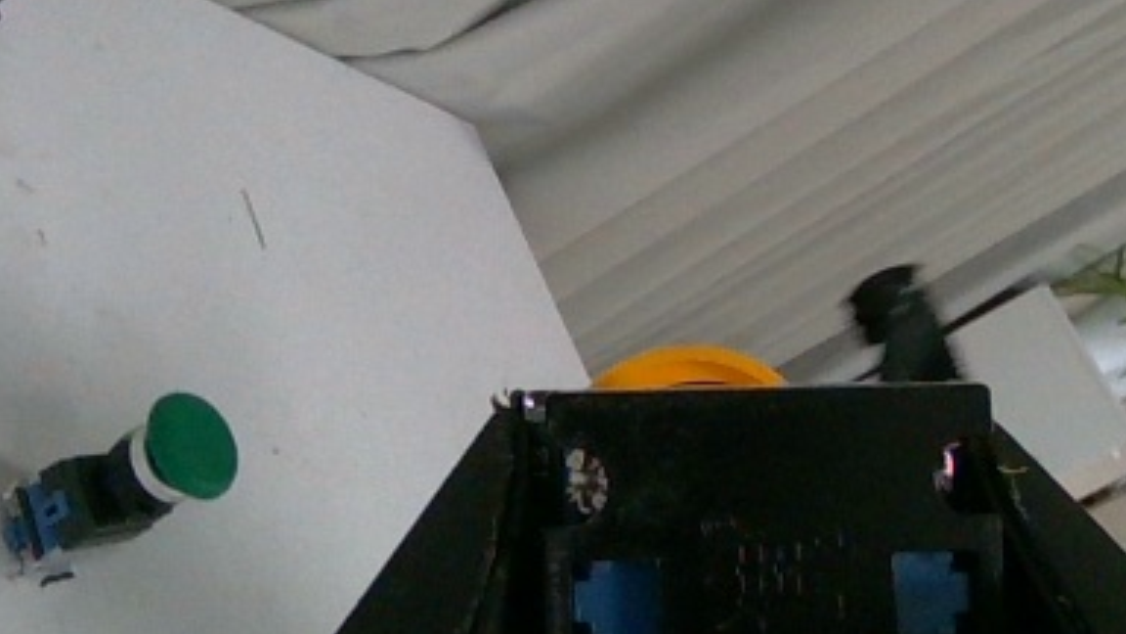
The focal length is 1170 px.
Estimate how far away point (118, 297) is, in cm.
50.8
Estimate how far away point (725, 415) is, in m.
0.084
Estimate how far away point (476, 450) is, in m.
0.094
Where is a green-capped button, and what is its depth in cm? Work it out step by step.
Pixel: (189, 435)
Opposite edges: (190, 394), (190, 494)
Span in pixels = 494 - 394 = 100 px
Actual span ≈ 3.4 cm
Depth = focal length * actual span / span in pixels = 1170 * 3.4 / 100 = 39.8 cm
